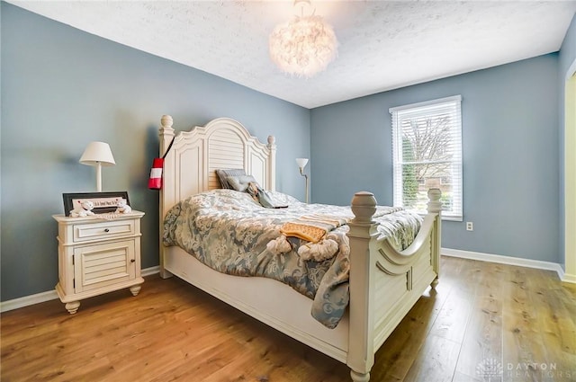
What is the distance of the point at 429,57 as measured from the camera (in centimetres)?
289

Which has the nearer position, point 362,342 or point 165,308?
point 362,342

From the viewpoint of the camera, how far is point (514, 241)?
306cm

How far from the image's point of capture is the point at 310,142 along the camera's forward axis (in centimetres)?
497

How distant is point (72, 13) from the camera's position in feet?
7.06

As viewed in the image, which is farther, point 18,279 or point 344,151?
point 344,151

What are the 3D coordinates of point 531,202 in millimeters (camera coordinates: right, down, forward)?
(2815, 135, 2959)

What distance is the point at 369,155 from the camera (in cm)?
420

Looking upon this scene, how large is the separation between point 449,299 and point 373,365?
1.19m

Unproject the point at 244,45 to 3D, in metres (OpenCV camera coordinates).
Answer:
(-0.45, -1.51, 2.64)

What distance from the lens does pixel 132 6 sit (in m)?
2.08

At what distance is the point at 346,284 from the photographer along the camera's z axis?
122 cm

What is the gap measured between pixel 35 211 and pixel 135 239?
2.67 ft

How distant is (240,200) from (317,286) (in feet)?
5.18

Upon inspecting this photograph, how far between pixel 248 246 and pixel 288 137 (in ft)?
10.2

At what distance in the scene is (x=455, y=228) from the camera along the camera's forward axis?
3.43m

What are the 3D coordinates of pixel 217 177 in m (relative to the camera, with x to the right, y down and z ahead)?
(-0.88, -0.17, 3.18)

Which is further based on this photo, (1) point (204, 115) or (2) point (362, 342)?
(1) point (204, 115)

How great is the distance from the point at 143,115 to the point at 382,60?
2.75 m

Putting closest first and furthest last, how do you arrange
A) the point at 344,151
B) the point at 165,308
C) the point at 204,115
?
the point at 165,308, the point at 204,115, the point at 344,151

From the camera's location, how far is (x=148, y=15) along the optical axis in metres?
2.19

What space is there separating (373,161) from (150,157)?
10.5 ft

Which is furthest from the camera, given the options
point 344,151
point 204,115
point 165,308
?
point 344,151
